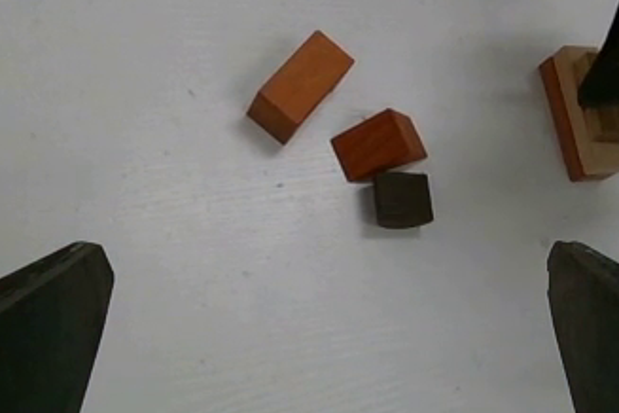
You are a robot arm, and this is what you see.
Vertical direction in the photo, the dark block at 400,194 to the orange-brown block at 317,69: up.
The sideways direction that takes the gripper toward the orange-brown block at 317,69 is left.
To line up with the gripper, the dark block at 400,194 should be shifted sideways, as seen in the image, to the left.
